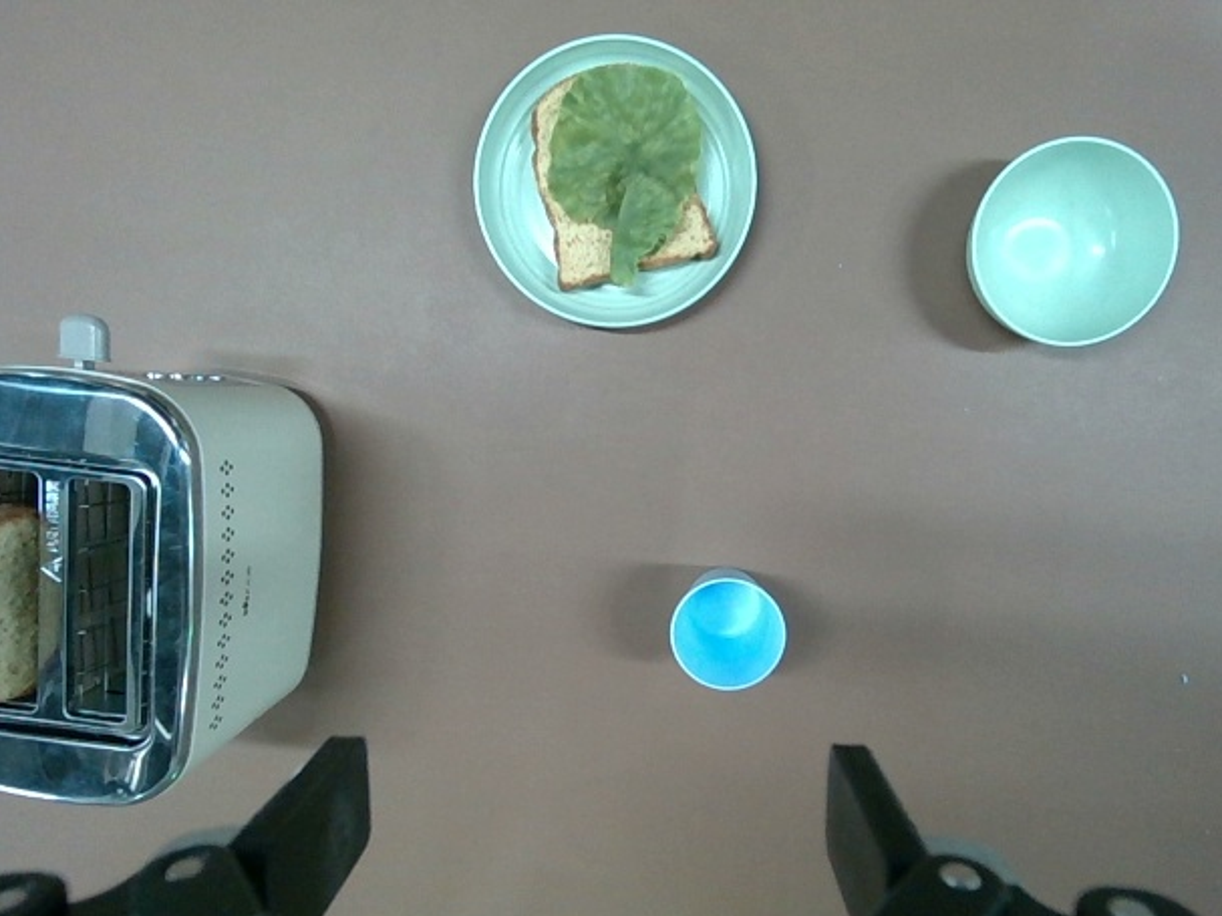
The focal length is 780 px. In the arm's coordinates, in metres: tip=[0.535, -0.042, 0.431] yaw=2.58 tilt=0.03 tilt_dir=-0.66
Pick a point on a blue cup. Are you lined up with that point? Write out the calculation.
Blue cup: at (729, 625)
Where the gripper would land: (654, 524)
Offset right in the picture: about 0.057 m
Offset up in the picture: about -0.075 m
Picture right, in the arm's axes = (cos(yaw), sin(yaw)) = (cos(2.58), sin(2.58)) = (-0.846, 0.533)
Picture up, in the arm's axes = (-sin(yaw), cos(yaw)) = (-0.533, -0.846)
Move = offset right * picture right + offset up * picture up = 0.057 * (-0.846, 0.533) + (-0.075) * (-0.533, -0.846) = (-0.008, 0.094) m
New position = tip + move = (0.535, -0.042) + (-0.008, 0.094) = (0.527, 0.052) m
Distance to move = sqrt((-0.008)^2 + 0.094^2) = 0.094 m
Lined up (within 0.02 m)? 0.094 >= 0.02, so no
